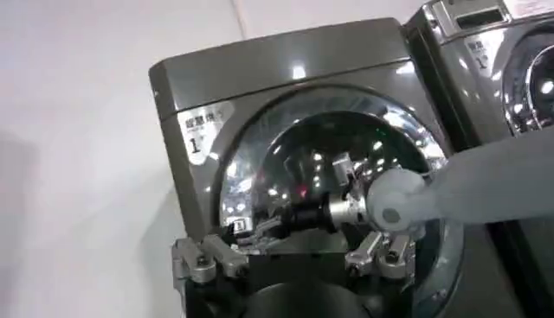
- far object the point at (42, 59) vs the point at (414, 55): the point at (42, 59)
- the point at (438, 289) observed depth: 0.61 m
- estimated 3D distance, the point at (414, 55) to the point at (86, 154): 1.32 m
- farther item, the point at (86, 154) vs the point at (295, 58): the point at (86, 154)
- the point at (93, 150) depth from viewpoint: 1.24 m
